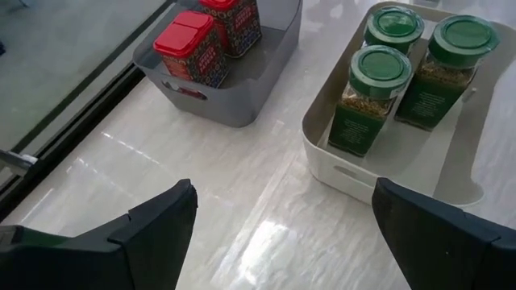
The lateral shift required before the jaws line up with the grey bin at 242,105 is three centimetres left.
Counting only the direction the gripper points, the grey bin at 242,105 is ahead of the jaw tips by eighteen centimetres.
